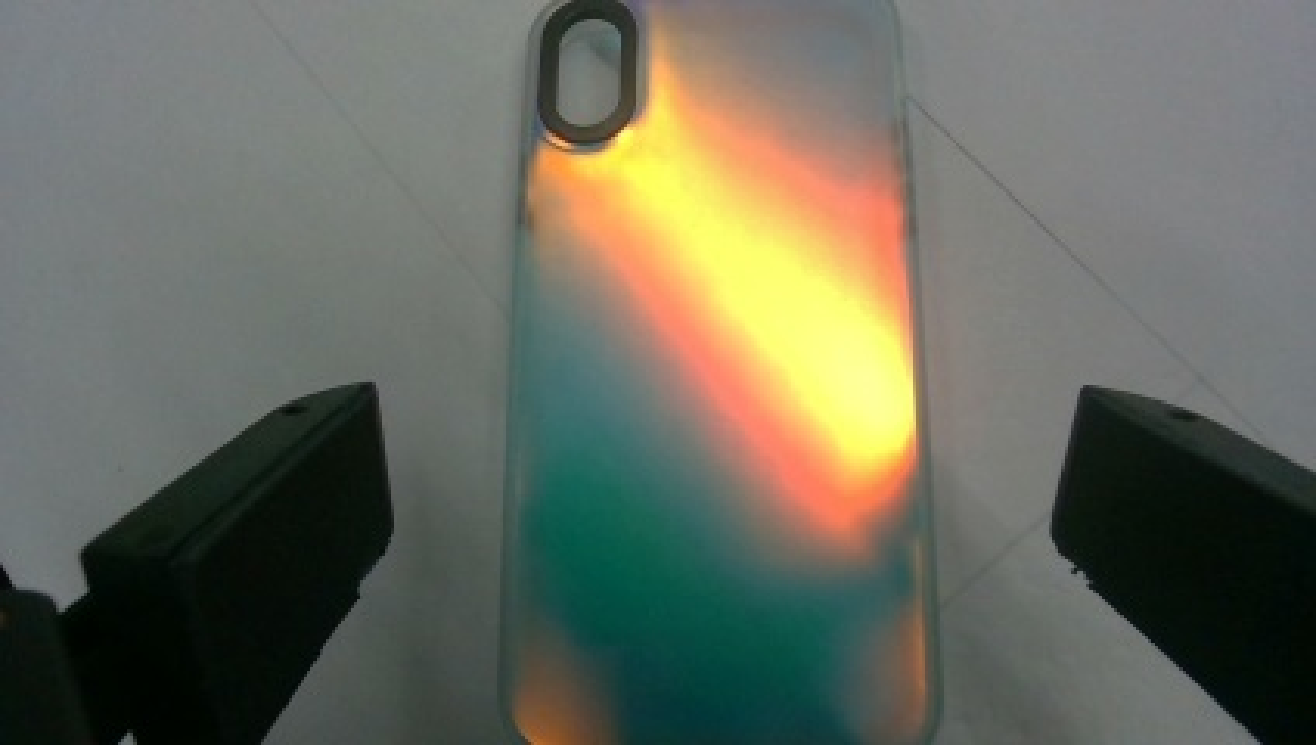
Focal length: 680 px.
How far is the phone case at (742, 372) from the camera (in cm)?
13.0
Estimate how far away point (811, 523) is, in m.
0.124
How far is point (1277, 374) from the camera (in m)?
0.124
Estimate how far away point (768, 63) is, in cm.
14.0
